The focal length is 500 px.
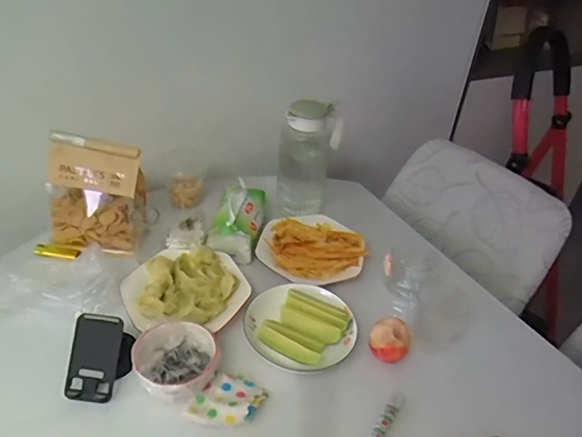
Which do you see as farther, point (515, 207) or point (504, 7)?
point (504, 7)

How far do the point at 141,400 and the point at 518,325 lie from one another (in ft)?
2.071

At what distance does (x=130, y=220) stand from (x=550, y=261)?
0.815 m

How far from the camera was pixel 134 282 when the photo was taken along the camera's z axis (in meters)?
0.875

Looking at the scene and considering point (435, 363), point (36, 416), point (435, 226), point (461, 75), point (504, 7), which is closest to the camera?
point (36, 416)

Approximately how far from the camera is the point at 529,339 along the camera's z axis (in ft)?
2.728

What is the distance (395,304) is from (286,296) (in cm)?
21.5

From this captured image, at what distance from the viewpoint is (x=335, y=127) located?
42.27 inches

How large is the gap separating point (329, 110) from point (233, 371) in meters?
0.549

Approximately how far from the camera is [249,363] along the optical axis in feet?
2.462

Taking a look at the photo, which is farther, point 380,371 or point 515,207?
point 515,207

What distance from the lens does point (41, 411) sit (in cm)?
67.4

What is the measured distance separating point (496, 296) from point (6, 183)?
46.82 inches

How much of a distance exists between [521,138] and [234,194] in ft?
2.605

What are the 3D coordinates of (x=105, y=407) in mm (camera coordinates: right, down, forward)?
(-258, 263, 692)

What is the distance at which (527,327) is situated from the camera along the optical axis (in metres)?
0.877

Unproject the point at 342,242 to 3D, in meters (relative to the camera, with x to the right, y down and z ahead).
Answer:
(0.100, 0.048, 0.970)

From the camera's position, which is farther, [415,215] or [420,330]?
[415,215]

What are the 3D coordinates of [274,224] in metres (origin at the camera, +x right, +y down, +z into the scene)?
(-0.034, 0.013, 1.020)

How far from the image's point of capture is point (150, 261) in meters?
0.897

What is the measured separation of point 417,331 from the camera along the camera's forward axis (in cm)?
80.3

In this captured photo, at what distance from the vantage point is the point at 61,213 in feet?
3.091

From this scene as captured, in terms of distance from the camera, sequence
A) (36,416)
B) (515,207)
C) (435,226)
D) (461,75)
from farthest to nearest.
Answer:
(461,75)
(435,226)
(515,207)
(36,416)
